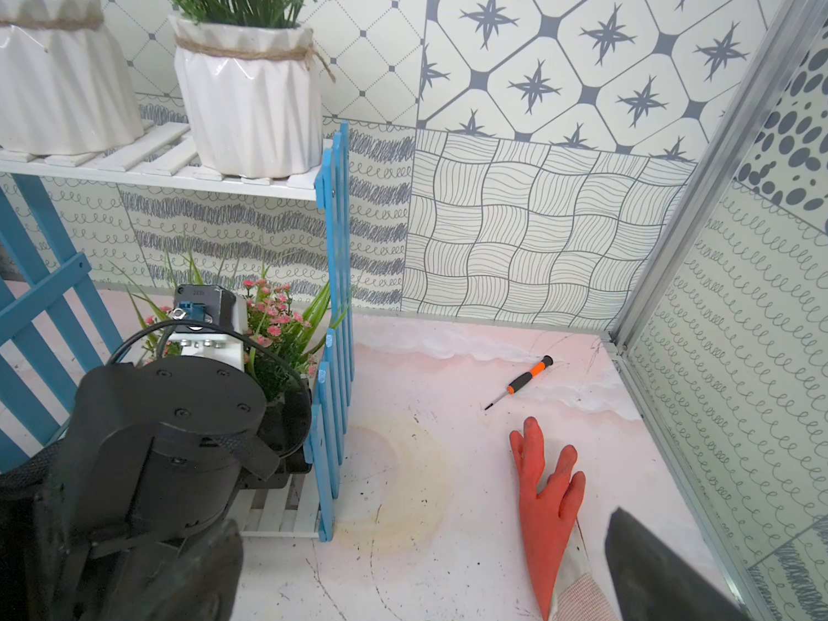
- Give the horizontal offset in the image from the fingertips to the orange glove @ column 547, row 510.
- Right: 0.127 m.
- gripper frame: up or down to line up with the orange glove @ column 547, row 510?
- Down.
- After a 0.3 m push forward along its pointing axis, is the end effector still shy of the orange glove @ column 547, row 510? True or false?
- False.
